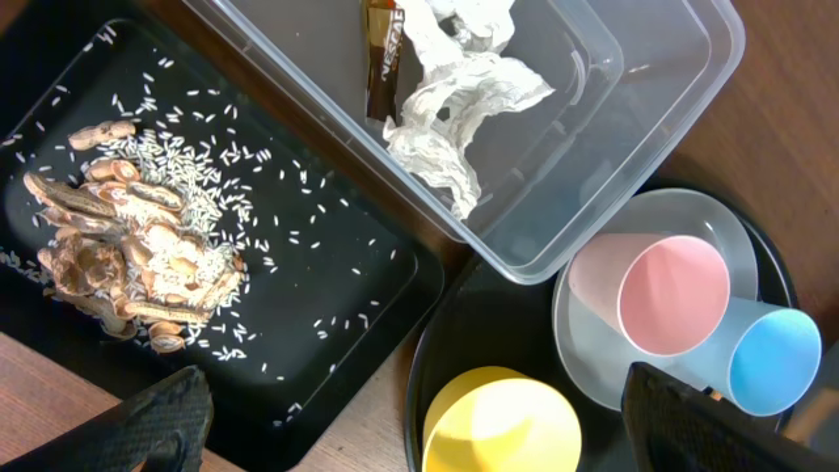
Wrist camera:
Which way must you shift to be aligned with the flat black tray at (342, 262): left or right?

I'm going with left.

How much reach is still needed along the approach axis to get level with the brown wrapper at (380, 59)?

Something like 20.1 centimeters.

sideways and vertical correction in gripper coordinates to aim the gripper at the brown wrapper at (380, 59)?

The in-plane displacement from the gripper axis to the brown wrapper at (380, 59) amounts to 2.4 centimeters to the left and 5.6 centimeters up.

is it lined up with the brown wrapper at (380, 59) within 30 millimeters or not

nope

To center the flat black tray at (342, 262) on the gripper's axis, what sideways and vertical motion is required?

Go 5.6 centimeters to the left and 7.8 centimeters down.

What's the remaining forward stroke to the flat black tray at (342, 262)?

About 19.5 centimeters along the axis.

